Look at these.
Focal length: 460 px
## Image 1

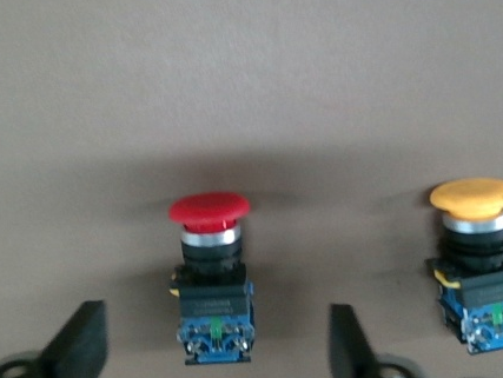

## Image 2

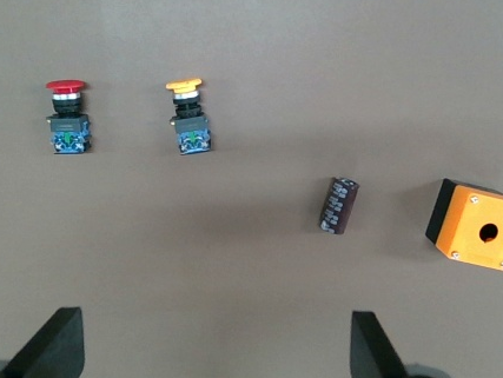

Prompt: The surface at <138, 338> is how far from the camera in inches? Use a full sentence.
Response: In this image, the depth of the surface at <138, 338> is roughly 23.3 inches.

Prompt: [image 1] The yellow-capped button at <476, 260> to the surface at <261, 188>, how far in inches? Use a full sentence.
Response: Measured in 3D, the distance from the yellow-capped button at <476, 260> to the surface at <261, 188> is 4.4 inches.

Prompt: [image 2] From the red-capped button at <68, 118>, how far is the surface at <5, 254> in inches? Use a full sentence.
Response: Measured point to point, the red-capped button at <68, 118> and the surface at <5, 254> are 7.8 inches apart.

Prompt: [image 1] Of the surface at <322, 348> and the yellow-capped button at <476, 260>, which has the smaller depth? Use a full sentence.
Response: Between the surface at <322, 348> and the yellow-capped button at <476, 260>, the one more in the foreground is the yellow-capped button at <476, 260>.

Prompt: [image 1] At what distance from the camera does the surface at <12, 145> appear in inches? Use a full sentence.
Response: As far as I can tell, the surface at <12, 145> is 9.2 inches from the camera.

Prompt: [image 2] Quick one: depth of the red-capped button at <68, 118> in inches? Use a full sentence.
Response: Looking through the camera, the red-capped button at <68, 118> is about 19.1 inches away.

